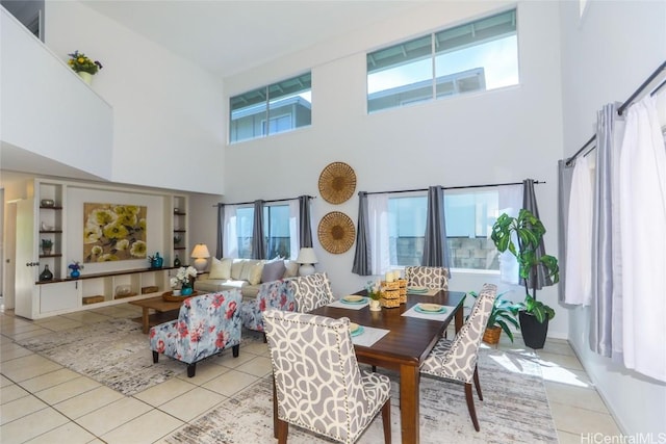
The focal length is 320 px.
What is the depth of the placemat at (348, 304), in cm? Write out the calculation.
Endpoints: (328, 306), (368, 302)
Physical size ≈ 36.2 cm
Size in the image = sqrt((368 - 328)^2 + (306 - 302)^2) = 40 px
Depth = focal length * physical size / size in the image = 320 * 36.2 / 40 = 289.6 cm
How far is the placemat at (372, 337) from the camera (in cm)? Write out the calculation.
Endpoints: (352, 342), (389, 330)
Physical size ≈ 24.8 cm
Size in the image = sqrt((389 - 352)^2 + (342 - 330)^2) = 39 px
Depth = focal length * physical size / size in the image = 320 * 24.8 / 39 = 203.5 cm
